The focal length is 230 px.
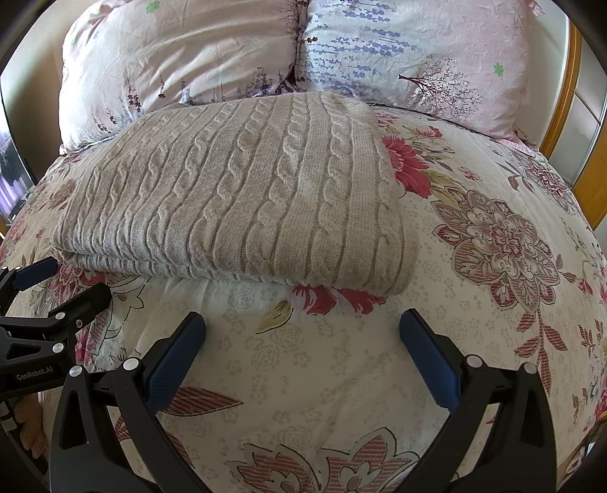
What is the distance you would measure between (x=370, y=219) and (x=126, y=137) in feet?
0.674

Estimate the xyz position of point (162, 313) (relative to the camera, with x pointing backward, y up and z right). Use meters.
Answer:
(-0.109, -0.037, -0.078)

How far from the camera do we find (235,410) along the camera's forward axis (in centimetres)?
8.0

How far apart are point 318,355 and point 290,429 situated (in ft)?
0.120

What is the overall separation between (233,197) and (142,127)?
0.141 m

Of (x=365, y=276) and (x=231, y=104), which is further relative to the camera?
(x=231, y=104)

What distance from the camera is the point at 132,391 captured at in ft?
0.150

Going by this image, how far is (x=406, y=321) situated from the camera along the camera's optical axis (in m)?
0.098

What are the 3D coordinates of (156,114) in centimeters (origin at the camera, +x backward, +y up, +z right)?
(-16.5, 12.7, -14.1)

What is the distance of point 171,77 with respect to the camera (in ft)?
0.744

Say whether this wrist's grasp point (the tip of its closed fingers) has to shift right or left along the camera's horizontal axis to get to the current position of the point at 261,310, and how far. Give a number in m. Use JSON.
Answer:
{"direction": "left", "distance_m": 0.022}

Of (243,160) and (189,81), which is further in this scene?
(189,81)

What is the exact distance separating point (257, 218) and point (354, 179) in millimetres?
54

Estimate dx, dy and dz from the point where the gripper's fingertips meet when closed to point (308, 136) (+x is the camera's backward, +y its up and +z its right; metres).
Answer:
(-0.009, 0.107, 0.002)

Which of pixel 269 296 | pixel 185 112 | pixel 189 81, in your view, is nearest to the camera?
pixel 269 296

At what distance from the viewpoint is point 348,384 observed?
87 mm

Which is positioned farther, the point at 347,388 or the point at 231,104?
the point at 231,104

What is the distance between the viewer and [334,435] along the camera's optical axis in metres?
0.073

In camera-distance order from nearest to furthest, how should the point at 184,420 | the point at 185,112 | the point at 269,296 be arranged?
1. the point at 184,420
2. the point at 269,296
3. the point at 185,112

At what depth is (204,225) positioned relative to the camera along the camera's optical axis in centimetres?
9.8

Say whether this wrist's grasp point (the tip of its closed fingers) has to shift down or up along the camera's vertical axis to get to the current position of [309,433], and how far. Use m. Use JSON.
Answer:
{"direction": "down", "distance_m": 0.041}

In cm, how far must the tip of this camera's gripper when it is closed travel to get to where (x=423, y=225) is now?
9.9

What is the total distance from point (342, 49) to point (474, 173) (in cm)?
23.6

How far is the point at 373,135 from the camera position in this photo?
5.45 inches

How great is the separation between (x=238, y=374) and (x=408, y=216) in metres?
0.145

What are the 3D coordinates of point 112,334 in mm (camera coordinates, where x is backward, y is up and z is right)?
(-96, -52, -113)

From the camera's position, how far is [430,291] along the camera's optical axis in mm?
116
